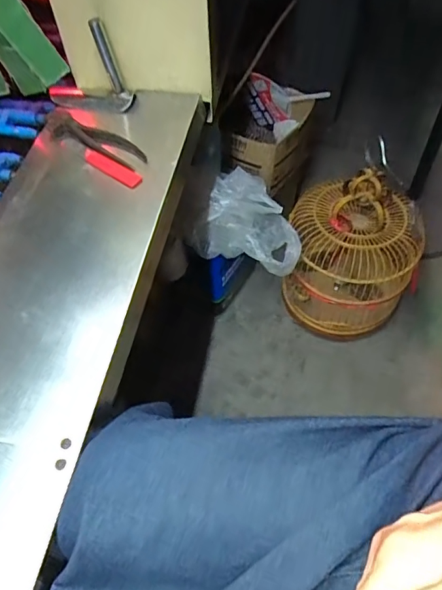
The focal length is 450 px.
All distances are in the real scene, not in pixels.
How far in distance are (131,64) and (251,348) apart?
81.3 cm

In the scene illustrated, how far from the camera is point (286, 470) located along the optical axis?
377 mm

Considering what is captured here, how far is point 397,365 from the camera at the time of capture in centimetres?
134.5

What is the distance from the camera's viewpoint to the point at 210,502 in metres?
0.368

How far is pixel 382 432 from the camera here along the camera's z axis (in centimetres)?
40.3

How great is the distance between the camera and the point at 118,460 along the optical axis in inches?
15.17

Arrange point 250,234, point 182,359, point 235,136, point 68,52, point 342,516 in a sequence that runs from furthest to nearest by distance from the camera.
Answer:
point 182,359 > point 235,136 > point 250,234 > point 68,52 > point 342,516

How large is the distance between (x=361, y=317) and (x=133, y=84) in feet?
2.684

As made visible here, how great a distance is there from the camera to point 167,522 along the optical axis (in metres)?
0.364

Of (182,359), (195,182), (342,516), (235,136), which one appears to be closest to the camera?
(342,516)

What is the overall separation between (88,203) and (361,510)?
50.4 cm

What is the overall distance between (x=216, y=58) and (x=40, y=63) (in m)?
0.267

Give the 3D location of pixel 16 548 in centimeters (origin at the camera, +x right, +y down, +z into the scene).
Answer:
(-18.0, 22.3, 39.5)

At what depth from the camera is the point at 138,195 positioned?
635mm

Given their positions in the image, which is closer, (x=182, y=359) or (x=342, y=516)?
(x=342, y=516)

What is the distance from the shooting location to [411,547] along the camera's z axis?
21.0cm

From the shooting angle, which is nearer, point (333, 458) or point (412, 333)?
point (333, 458)

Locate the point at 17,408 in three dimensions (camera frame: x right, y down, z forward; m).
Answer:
(-0.210, 0.117, 0.464)

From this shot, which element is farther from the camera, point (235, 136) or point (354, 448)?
point (235, 136)

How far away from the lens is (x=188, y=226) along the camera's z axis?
0.998m

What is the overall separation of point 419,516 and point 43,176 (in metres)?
0.620

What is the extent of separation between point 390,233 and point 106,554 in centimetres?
101.0

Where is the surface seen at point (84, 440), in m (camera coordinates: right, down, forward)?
(-0.136, 0.145, 0.448)
